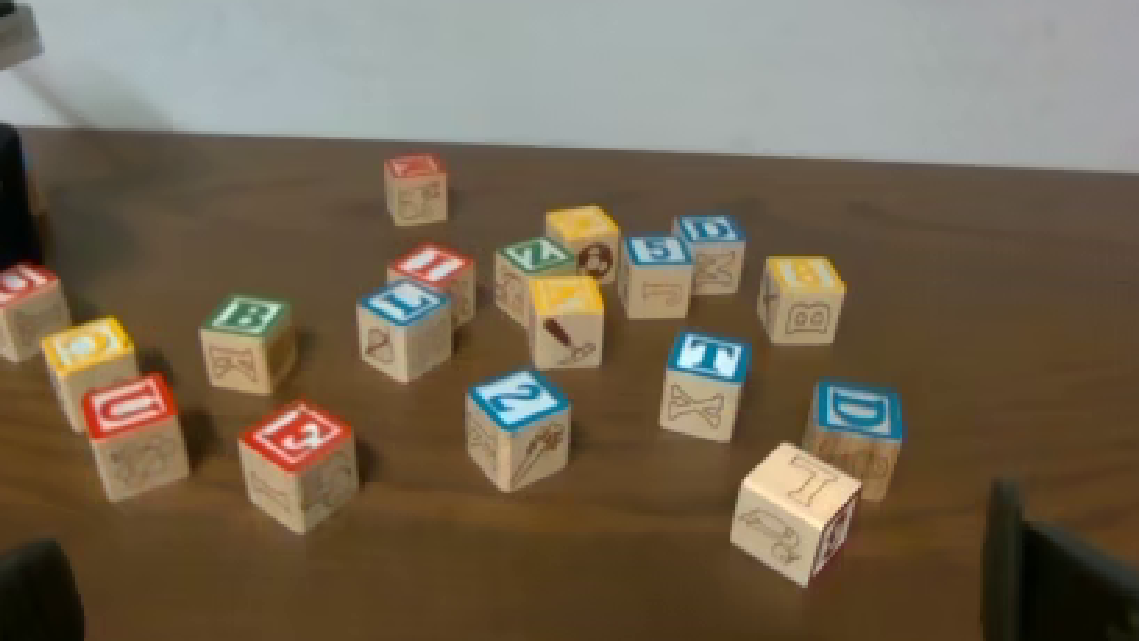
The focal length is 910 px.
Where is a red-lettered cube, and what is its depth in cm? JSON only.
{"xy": [296, 447], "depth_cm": 31.4}
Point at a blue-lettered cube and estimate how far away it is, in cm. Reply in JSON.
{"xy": [519, 408], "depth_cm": 33.3}
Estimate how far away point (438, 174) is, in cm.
50.9
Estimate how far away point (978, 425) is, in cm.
37.9
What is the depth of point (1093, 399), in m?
0.396
